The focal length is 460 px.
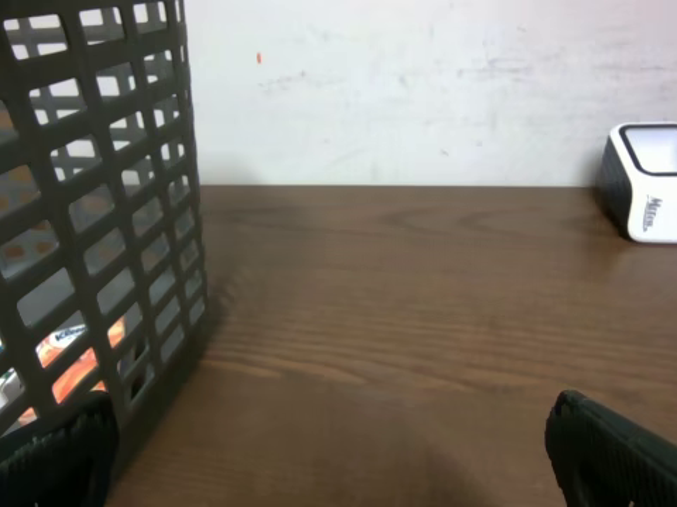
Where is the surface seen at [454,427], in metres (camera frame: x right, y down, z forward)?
(0.073, 0.109, 0.288)

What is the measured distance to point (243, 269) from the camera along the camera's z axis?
0.46m

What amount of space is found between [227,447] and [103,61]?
22.5 cm

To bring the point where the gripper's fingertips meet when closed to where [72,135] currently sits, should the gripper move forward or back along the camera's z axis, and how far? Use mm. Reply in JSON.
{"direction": "forward", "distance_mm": 84}

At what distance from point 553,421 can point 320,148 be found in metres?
0.55

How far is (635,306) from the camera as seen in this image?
37.9cm

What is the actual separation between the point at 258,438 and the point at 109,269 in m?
0.14

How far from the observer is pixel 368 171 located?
0.62m

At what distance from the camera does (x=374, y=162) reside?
0.61 m

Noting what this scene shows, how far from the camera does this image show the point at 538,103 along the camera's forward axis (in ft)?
1.79

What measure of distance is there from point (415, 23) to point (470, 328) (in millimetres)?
358

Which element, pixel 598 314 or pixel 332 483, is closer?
pixel 332 483

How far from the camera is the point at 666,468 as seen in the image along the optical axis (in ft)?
0.21

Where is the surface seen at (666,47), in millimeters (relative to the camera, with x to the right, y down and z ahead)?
(356, -224, 501)

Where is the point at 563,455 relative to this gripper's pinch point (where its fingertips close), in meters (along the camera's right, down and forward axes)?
(0.047, 0.006, -0.005)

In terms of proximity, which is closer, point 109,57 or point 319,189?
point 109,57

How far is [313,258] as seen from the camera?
0.47m

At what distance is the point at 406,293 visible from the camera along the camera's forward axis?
0.41 metres

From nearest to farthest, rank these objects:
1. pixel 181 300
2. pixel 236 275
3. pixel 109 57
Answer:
1. pixel 109 57
2. pixel 181 300
3. pixel 236 275

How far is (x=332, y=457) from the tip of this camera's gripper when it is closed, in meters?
0.20

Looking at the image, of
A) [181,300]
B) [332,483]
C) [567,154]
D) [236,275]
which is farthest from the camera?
[567,154]

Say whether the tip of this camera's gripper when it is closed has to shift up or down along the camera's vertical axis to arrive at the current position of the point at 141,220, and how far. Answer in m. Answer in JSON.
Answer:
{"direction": "up", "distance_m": 0.052}

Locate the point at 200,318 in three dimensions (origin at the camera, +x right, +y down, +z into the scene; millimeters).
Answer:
(-104, 49, 343)

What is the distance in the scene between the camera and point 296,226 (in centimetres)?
53.5

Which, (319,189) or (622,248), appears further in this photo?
(319,189)

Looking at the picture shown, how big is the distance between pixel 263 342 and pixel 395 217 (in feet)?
0.80

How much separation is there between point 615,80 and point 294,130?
1.262 ft
